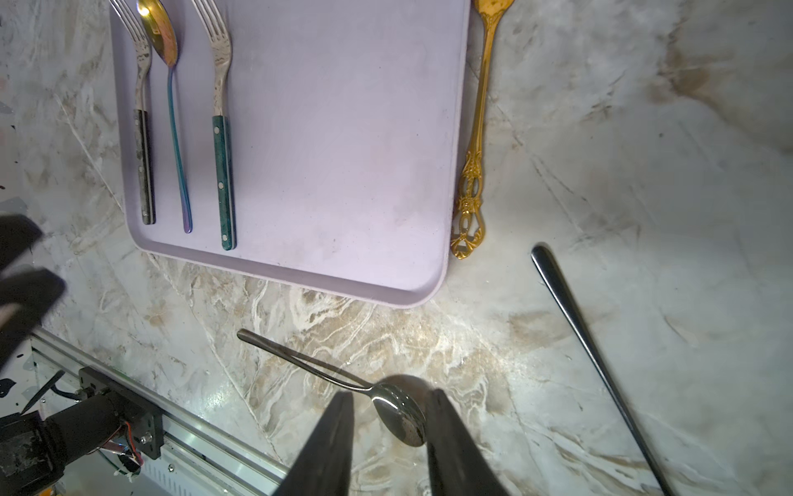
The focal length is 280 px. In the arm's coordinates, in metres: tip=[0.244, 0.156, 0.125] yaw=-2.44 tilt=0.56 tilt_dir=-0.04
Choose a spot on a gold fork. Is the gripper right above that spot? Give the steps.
Gold fork: at (461, 246)
Going straight down, the gripper lands at: (458, 309)
Error right in the image ≈ 0.001 m
Error up in the image ≈ 0.041 m
Image right, in the arm's axes = (cos(yaw), sin(yaw)) = (cos(-2.44), sin(-2.44)) = (-0.764, -0.645)
Image up, in the arm's axes = (-sin(yaw), cos(yaw)) = (0.645, -0.764)
Move = error right × image right + error up × image up = 0.001 × (-0.764, -0.645) + 0.041 × (0.645, -0.764) = (0.026, -0.032) m
New position = tip + move = (0.244, 0.156) + (0.026, -0.032) = (0.270, 0.124) m
Distance to move = √(0.026² + (-0.032)²) = 0.041 m
Lined up (within 0.02 m)? 0.041 ≥ 0.02, so no
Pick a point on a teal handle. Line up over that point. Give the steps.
Teal handle: at (219, 121)
Going straight down, the gripper lands at: (458, 309)
Error right in the image ≈ -0.214 m
Error up in the image ≈ 0.139 m
Image right, in the arm's axes = (cos(yaw), sin(yaw)) = (cos(-2.44), sin(-2.44)) = (-0.764, -0.645)
Image up, in the arm's axes = (-sin(yaw), cos(yaw)) = (0.645, -0.764)
Move = error right × image right + error up × image up = -0.214 × (-0.764, -0.645) + 0.139 × (0.645, -0.764) = (0.253, 0.032) m
New position = tip + move = (0.244, 0.156) + (0.253, 0.032) = (0.497, 0.188) m
Distance to move = √(0.253² + 0.032²) = 0.255 m
Already lined up (within 0.02 m)? 0.255 ≥ 0.02, so no
